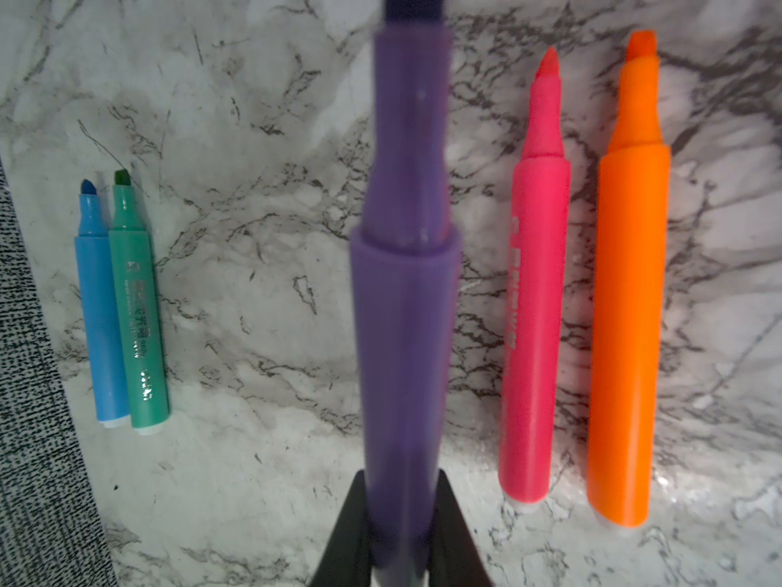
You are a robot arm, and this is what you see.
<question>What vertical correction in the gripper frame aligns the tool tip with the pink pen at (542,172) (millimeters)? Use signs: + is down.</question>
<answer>-77</answer>
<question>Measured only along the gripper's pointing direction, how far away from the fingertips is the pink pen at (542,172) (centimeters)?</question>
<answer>2.9</answer>
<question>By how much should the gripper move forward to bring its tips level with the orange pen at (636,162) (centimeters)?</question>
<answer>2.2</answer>
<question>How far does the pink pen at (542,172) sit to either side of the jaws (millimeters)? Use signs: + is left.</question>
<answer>-39</answer>
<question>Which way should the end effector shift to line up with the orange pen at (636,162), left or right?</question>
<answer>right</answer>
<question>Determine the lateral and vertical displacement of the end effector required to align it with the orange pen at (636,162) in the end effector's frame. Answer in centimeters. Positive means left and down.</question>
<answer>-5.8, -8.0</answer>
